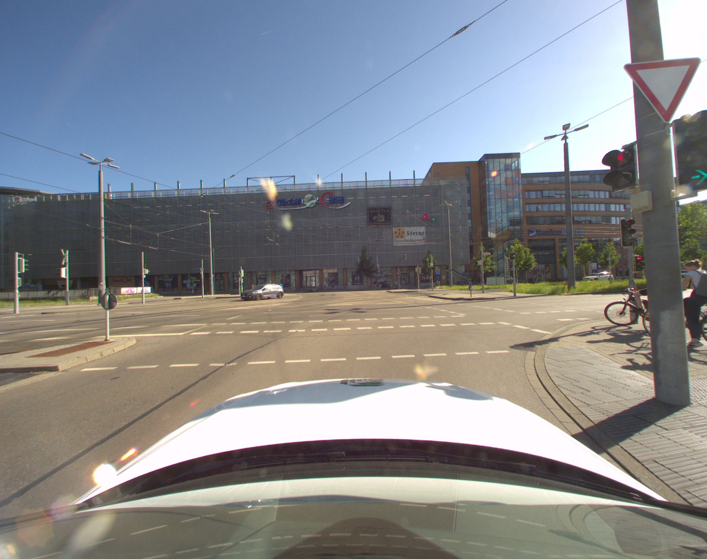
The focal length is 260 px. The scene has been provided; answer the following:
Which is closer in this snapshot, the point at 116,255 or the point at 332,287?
the point at 332,287

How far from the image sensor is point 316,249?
58.1 meters

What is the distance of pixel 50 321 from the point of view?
38.8 feet

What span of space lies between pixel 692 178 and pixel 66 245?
89727mm

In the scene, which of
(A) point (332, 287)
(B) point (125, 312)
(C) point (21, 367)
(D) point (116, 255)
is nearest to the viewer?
(C) point (21, 367)

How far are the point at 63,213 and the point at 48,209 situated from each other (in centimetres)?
258

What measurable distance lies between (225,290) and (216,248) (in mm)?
9422

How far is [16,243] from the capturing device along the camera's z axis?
197 feet

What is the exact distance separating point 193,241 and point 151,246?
9571mm

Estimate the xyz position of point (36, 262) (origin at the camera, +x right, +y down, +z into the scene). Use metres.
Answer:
(-76.28, -3.53, 62.72)

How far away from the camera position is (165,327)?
355 inches

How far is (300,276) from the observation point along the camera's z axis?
196ft

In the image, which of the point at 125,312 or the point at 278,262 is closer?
the point at 125,312

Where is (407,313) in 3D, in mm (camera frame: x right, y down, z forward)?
(2077, 1489, 11148)

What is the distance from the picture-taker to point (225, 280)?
59.0 metres

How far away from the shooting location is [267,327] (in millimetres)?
8646

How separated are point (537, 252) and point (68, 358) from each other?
76065mm

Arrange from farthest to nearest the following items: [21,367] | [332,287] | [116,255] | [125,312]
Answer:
1. [116,255]
2. [332,287]
3. [125,312]
4. [21,367]

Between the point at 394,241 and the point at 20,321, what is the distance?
5209cm

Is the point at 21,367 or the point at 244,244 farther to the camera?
the point at 244,244

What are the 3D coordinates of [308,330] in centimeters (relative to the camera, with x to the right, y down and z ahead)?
(-149, 156, 787)

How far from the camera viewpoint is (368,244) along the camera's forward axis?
57783 mm

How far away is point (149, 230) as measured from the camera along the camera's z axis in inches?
2319
